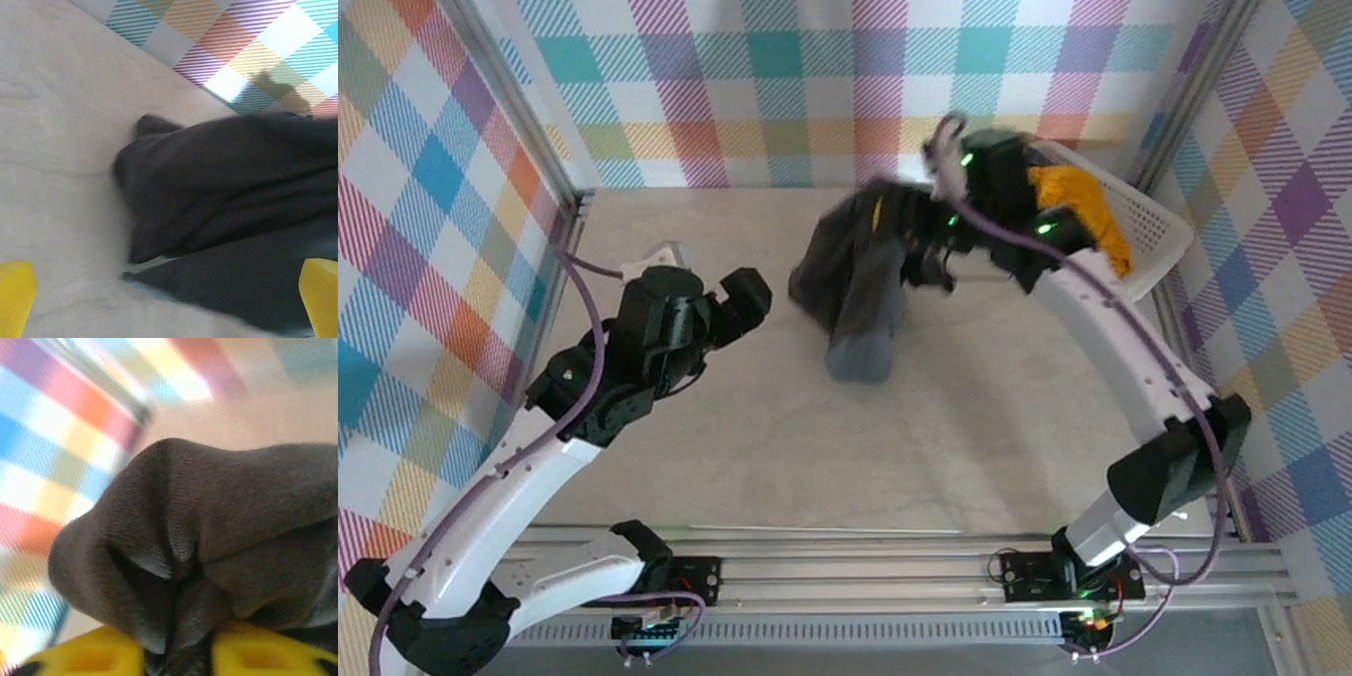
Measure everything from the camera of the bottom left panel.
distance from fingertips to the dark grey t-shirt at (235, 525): 4.2 centimetres
